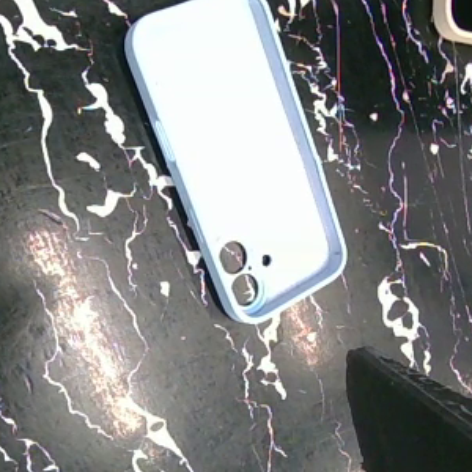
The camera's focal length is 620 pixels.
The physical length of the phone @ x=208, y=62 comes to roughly 151 millimetres.
